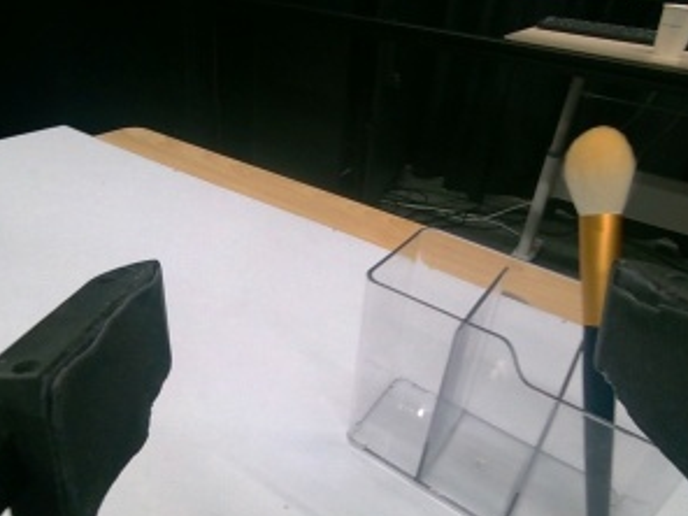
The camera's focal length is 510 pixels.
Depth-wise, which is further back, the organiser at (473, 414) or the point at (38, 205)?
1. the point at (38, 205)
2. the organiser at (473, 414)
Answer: 1.
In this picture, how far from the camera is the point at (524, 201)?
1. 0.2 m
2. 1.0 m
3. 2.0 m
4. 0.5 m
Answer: 3.
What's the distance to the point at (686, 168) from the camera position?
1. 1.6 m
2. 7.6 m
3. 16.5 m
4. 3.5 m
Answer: 1.
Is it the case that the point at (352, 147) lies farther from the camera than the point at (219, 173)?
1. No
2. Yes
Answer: 2.
